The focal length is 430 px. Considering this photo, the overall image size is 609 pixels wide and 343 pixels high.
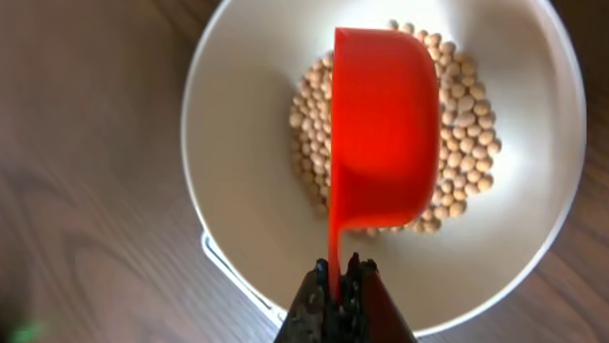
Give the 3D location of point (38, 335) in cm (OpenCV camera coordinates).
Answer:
(-25.1, 15.5, 42.9)

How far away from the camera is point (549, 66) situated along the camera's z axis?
0.148 metres

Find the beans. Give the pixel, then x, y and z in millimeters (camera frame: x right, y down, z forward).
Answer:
[472, 137], at (83, -17, 205)

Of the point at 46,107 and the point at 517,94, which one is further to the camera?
the point at 46,107

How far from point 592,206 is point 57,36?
1.475 ft

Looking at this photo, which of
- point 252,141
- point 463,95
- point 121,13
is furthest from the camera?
point 121,13

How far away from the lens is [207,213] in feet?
0.677

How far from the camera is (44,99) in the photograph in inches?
16.34

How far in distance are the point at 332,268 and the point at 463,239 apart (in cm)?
13.2

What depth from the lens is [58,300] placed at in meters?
0.414

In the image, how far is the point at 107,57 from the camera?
0.375 meters

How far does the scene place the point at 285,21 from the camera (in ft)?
0.689

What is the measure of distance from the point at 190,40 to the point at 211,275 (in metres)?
0.182

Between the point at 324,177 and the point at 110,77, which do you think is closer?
the point at 324,177

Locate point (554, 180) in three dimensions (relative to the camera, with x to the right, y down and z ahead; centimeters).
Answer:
(9.1, 0.3, 15.0)

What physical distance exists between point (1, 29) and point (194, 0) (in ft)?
0.808

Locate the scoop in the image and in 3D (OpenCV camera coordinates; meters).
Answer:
(382, 128), at (0.017, -0.009, 0.093)

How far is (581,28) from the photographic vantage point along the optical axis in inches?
8.47

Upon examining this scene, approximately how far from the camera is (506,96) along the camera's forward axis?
0.190 meters
